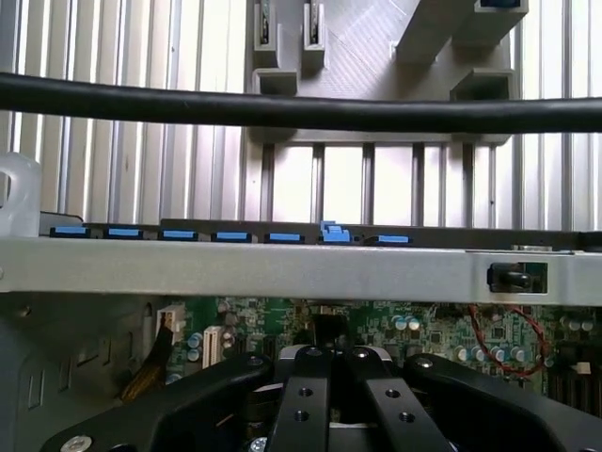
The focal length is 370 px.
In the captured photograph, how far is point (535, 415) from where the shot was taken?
0.079m

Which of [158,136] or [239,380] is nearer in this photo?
[239,380]

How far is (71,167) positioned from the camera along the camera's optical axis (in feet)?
0.934

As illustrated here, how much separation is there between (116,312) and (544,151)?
33.1 cm

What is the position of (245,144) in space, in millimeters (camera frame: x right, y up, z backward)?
(-43, 67, -290)

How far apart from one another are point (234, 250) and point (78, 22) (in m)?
0.290

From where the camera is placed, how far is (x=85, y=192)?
0.284 meters

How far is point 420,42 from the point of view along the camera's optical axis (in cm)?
26.3

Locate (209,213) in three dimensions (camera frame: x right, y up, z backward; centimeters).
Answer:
(-7.0, 1.3, -28.5)

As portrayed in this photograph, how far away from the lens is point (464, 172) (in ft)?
0.960

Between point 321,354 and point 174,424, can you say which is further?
point 321,354

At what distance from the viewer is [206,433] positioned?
9.4cm

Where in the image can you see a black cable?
(281,109)

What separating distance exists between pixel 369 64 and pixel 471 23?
0.076 m

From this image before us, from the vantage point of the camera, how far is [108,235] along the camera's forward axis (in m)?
0.134

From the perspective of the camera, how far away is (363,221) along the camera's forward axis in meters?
0.289

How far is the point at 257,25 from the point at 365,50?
86mm

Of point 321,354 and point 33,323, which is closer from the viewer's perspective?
point 321,354

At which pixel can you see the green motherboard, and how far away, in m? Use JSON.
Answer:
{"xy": [414, 330], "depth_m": 0.258}

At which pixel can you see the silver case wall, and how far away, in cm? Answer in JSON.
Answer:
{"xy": [281, 267], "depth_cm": 11.5}
